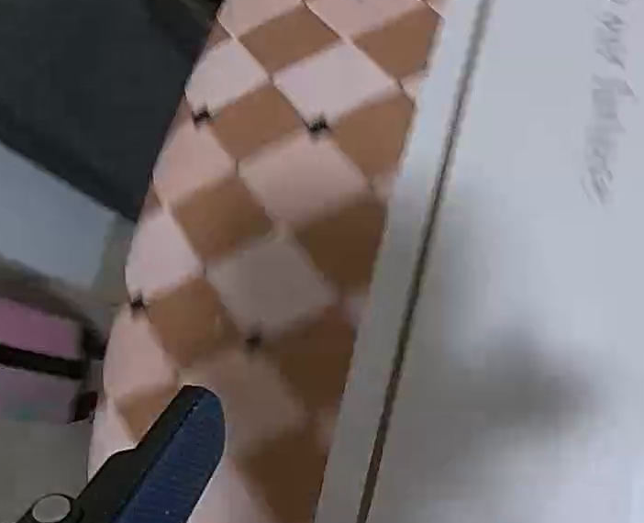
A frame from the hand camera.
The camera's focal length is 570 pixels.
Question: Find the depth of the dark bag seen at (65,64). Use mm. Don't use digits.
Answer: eight hundred sixty-five millimetres

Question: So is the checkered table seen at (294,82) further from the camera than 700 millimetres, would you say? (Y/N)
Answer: N

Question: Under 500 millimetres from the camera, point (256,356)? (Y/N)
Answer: Y

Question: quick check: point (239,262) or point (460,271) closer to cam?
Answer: point (460,271)

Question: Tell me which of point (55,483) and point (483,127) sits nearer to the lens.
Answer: point (483,127)

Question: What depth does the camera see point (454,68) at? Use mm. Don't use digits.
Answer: two hundred eighty-three millimetres

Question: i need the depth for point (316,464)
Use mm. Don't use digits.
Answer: two hundred forty-nine millimetres

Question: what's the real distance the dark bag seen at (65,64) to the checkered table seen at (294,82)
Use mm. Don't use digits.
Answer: seven hundred thirty-four millimetres

